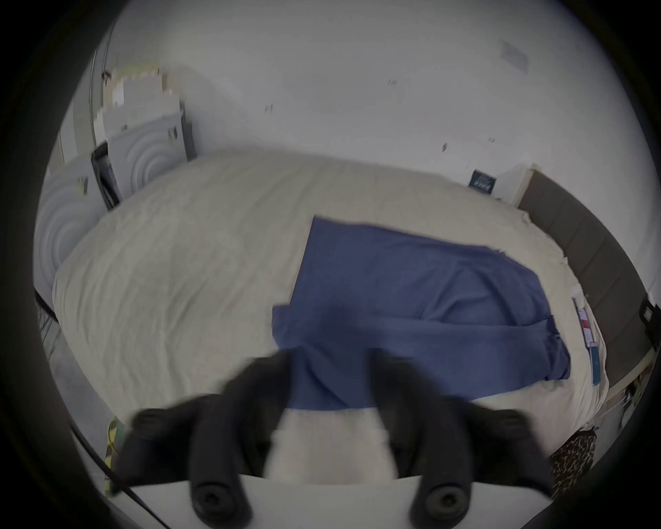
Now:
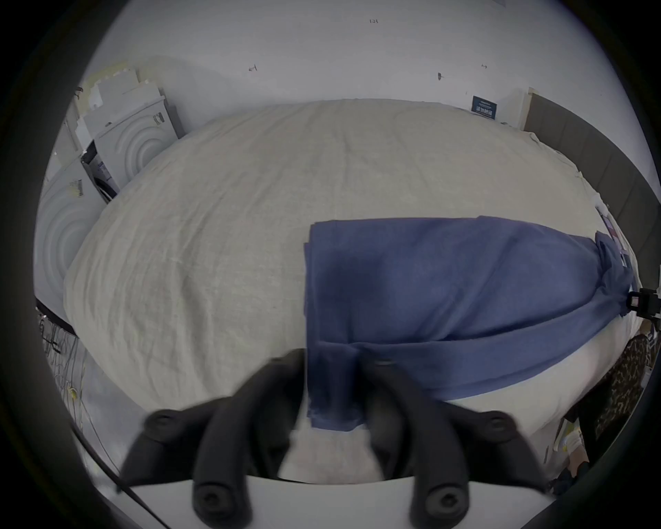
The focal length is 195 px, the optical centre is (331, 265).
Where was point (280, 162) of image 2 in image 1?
[260, 255]
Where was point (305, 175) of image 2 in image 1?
[277, 283]
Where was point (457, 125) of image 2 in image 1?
[446, 213]
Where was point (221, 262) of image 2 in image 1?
[200, 356]
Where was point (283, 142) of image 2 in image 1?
[269, 224]
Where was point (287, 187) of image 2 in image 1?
[259, 294]
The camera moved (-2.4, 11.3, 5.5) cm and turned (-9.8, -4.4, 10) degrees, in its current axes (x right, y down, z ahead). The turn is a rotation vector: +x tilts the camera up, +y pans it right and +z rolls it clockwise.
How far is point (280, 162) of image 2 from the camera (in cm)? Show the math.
Same point in image 1: (260, 255)
Lens distortion: too large to triangulate
Depth ≈ 28.2 cm
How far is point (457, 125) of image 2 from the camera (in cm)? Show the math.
Same point in image 1: (446, 213)
Lens distortion: too large to triangulate
Depth ≈ 41.2 cm
